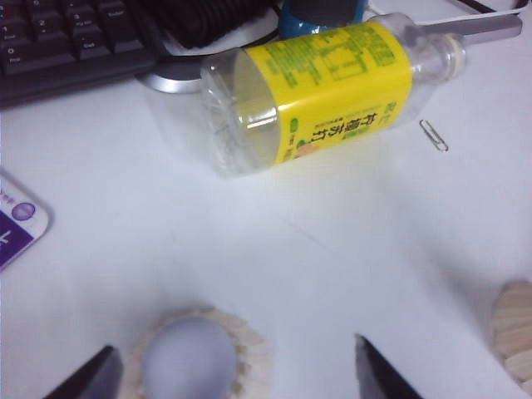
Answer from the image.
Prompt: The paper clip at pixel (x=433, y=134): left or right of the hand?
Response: right

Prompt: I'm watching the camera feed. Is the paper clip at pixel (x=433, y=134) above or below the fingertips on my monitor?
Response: above

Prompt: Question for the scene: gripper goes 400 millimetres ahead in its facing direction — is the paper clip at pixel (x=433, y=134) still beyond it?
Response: no

